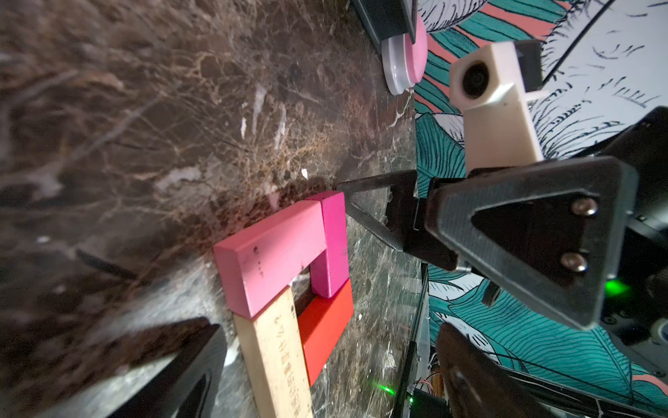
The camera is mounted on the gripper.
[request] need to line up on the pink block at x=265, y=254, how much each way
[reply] left by 1.0 inches, up by 1.0 inches
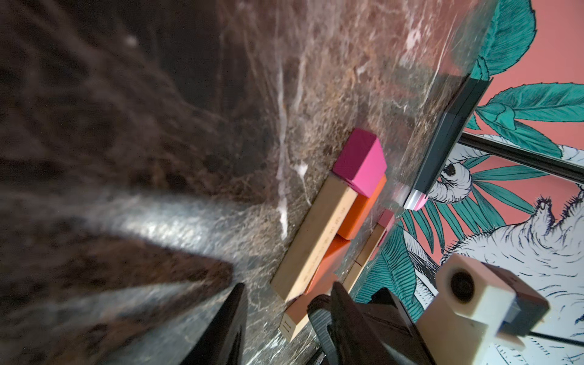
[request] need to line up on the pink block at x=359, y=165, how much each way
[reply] right by 1.6 inches, up by 1.6 inches
